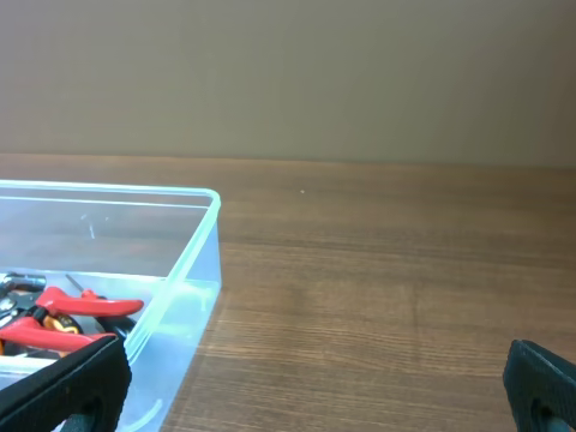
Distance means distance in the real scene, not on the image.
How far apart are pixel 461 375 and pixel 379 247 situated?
0.543ft

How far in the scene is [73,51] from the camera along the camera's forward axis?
0.603 meters

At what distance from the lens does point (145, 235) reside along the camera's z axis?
0.372 metres

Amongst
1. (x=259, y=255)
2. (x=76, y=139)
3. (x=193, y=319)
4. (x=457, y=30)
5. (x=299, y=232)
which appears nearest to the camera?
(x=193, y=319)

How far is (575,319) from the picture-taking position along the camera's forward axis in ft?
1.042

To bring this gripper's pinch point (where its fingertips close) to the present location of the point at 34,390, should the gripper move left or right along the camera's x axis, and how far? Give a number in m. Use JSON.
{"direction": "left", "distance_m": 0.050}

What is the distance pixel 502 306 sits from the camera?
0.336 metres

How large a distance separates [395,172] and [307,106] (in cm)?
16.7

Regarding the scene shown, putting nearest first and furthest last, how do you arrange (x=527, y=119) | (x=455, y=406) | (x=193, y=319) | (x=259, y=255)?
1. (x=455, y=406)
2. (x=193, y=319)
3. (x=259, y=255)
4. (x=527, y=119)

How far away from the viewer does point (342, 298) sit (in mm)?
358

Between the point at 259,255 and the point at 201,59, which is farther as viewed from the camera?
the point at 201,59

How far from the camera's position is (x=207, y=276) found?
0.325 metres

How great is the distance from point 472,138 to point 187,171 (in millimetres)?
439

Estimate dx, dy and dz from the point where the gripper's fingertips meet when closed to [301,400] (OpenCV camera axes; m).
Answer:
(0.003, 0.095, 0.179)

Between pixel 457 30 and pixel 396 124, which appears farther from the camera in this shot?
pixel 396 124

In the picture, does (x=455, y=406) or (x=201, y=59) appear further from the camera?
(x=201, y=59)

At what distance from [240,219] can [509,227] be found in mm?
322

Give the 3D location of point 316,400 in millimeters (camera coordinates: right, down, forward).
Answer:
(20, 130, 273)

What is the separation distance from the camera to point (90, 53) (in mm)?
600

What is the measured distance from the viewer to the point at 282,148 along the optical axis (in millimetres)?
634

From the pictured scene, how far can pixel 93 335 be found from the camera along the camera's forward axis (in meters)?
0.291

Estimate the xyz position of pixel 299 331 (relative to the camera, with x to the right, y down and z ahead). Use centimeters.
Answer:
(1.0, 9.7, 32.6)

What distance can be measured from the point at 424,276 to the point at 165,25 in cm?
48.7

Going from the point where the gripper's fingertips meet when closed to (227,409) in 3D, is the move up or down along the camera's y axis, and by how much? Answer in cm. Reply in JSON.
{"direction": "down", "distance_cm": 9.9}

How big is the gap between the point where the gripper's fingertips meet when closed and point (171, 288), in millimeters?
162

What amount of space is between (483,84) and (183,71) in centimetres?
43.9

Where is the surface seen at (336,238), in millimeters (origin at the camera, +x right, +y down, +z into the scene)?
(56, 25, 440)
